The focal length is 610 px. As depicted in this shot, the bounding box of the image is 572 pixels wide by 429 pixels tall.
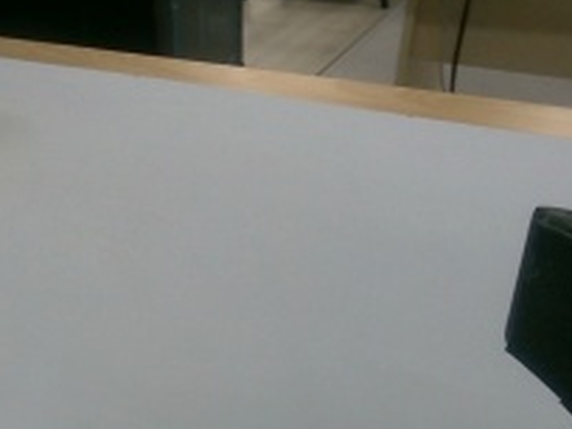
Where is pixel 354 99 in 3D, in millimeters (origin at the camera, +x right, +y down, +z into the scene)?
(49, -86, 481)

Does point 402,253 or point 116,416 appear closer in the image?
point 116,416

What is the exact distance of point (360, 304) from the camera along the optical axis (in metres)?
0.244

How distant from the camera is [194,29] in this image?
188.6cm

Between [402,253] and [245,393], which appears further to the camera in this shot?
[402,253]

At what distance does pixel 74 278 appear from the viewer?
0.822 feet

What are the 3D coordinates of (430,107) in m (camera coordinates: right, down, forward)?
(0.101, -0.076, 0.466)

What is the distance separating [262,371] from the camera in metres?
0.212

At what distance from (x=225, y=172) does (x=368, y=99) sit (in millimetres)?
184

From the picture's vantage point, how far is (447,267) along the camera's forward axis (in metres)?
0.266

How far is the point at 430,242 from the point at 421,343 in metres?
0.066

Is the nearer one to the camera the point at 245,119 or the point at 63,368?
the point at 63,368

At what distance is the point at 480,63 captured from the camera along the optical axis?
5.093 ft

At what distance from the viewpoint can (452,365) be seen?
0.716ft

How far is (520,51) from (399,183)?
1316 mm

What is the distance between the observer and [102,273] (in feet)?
0.833

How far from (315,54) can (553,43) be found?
138.2 cm

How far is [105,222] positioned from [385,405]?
158mm

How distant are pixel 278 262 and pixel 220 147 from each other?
11.8cm

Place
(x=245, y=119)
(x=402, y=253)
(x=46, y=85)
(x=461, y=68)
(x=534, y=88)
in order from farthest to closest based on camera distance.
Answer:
(x=534, y=88)
(x=461, y=68)
(x=46, y=85)
(x=245, y=119)
(x=402, y=253)

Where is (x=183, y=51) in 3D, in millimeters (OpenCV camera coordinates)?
(-308, -482, 1815)

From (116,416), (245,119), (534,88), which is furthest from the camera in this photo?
(534,88)

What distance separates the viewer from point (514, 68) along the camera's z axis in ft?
5.017
